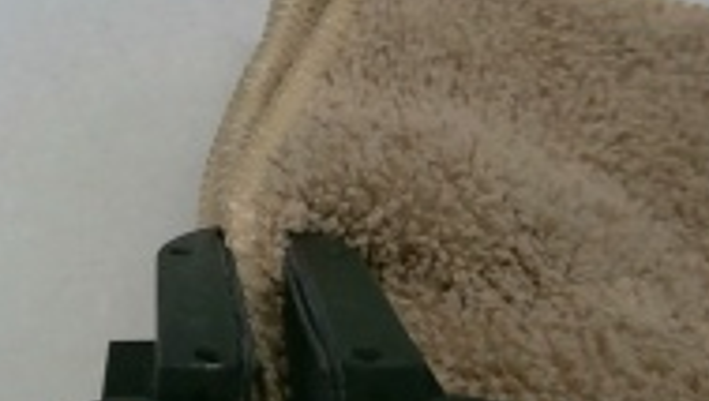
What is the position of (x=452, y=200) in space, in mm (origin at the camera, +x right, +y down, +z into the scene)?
(15, 0, 135)

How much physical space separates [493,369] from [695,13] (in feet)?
0.321

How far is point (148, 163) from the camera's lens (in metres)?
0.175

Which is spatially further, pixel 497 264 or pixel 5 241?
pixel 5 241

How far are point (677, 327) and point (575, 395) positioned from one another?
20mm

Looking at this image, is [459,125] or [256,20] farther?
[256,20]

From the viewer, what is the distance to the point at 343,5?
0.160 m

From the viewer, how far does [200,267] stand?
9.6 cm

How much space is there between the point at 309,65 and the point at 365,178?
2.7 cm

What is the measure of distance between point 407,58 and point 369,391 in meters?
0.093

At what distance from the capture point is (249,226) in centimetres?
11.3

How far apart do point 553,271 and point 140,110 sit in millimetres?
98

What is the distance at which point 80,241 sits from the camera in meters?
0.165

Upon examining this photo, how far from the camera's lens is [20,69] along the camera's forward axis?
0.630 feet

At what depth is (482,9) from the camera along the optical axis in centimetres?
17.5

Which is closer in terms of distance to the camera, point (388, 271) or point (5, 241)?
point (388, 271)

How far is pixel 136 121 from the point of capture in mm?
182

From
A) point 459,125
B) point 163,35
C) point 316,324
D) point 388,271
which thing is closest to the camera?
point 316,324

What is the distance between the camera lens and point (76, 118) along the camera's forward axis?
183 mm

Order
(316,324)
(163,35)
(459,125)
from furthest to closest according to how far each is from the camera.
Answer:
1. (163,35)
2. (459,125)
3. (316,324)

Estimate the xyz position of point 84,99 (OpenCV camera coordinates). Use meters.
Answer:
(-0.064, -0.024, 0.186)

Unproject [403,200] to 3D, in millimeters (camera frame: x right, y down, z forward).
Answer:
(7, 0, 132)

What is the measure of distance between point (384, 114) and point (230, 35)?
0.218ft
